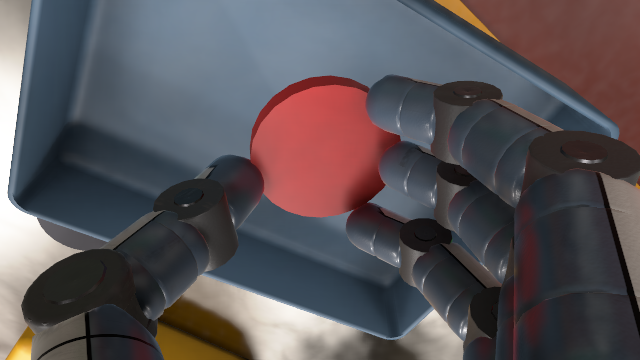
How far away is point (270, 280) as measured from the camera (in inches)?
10.00

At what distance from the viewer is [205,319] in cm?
33.9

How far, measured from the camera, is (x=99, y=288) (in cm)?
8.6

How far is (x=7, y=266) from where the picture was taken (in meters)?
0.306

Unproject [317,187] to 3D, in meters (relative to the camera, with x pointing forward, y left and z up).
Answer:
(0.141, 0.001, -0.003)

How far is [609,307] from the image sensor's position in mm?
46

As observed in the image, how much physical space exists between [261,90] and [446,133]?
0.453ft

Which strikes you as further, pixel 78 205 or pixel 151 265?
pixel 78 205

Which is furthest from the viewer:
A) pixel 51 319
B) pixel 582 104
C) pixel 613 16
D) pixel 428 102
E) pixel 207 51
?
pixel 613 16

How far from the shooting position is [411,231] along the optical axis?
129mm

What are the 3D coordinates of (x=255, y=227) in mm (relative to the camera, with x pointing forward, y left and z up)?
(274, 43, -32)

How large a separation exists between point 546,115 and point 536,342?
209mm

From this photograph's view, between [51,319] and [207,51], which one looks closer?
[51,319]

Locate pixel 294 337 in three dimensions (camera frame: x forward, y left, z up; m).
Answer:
(0.352, 0.022, -0.135)

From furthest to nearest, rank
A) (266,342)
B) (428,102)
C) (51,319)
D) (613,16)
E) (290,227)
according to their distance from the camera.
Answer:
(613,16) > (266,342) > (290,227) > (428,102) > (51,319)

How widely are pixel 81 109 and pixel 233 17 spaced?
102 millimetres

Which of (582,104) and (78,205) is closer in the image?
(582,104)

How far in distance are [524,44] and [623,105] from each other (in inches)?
14.08

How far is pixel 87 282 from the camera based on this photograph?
0.286 feet

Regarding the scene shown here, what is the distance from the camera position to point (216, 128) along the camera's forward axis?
0.762 ft

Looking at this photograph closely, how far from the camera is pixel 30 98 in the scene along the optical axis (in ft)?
0.578

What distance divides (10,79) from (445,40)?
9.06 inches

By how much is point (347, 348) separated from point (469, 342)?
27.7 centimetres
